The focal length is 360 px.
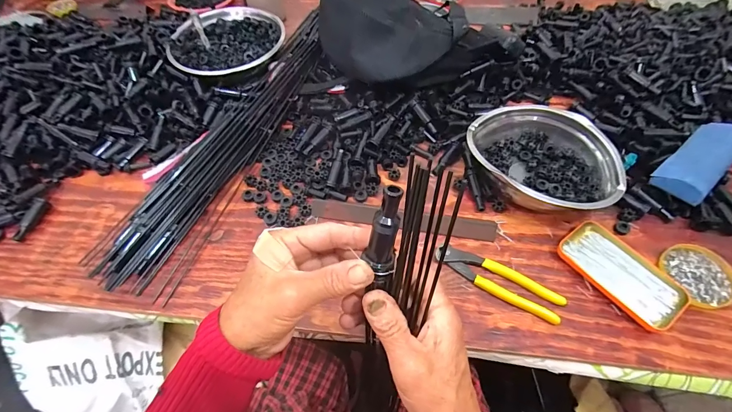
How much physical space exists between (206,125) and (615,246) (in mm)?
663

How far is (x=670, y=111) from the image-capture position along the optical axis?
0.60 m

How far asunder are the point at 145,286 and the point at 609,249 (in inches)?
24.91

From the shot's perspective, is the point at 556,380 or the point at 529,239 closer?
the point at 529,239

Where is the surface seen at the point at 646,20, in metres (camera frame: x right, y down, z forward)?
(0.584, -0.385, 0.744)

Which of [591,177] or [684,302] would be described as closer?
[684,302]

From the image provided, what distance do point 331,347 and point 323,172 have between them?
294 mm

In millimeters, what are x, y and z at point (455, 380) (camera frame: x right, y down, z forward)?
(61, 119, 244)

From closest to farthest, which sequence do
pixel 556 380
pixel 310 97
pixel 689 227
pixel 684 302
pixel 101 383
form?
pixel 684 302 < pixel 689 227 < pixel 310 97 < pixel 101 383 < pixel 556 380

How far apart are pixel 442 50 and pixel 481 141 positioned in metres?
0.16

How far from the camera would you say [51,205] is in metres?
0.57

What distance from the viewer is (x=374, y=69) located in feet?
1.96

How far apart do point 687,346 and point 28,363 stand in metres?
1.16

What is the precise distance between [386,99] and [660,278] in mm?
484

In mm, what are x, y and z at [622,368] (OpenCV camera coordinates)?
(306, 194, 427)

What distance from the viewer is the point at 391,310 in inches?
10.24

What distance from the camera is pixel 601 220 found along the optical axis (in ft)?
1.70

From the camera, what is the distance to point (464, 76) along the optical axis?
2.182ft

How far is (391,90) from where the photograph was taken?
64.4 centimetres

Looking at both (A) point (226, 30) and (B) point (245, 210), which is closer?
(B) point (245, 210)

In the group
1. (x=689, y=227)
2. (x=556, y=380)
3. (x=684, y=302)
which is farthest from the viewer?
(x=556, y=380)

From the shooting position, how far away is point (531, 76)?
0.67 meters

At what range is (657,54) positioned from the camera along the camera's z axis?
0.65 m
